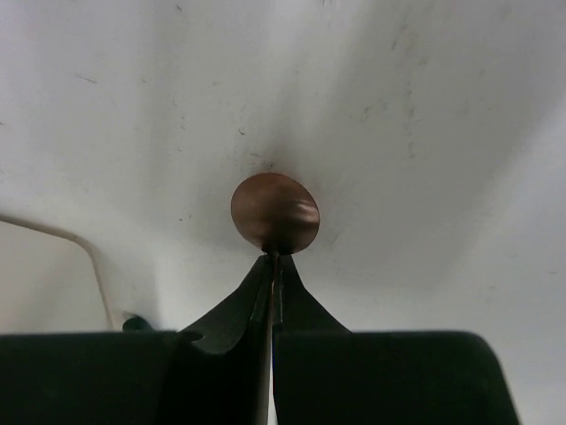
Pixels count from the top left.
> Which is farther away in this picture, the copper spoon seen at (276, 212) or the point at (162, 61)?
copper spoon seen at (276, 212)
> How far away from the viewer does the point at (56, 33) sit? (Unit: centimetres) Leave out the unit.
11.0
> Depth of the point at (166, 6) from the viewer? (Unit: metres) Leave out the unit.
0.099
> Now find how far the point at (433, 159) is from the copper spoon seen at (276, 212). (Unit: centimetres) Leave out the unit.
5.4
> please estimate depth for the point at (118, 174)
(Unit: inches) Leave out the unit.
5.7
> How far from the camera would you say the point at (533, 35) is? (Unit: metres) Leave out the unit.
0.087
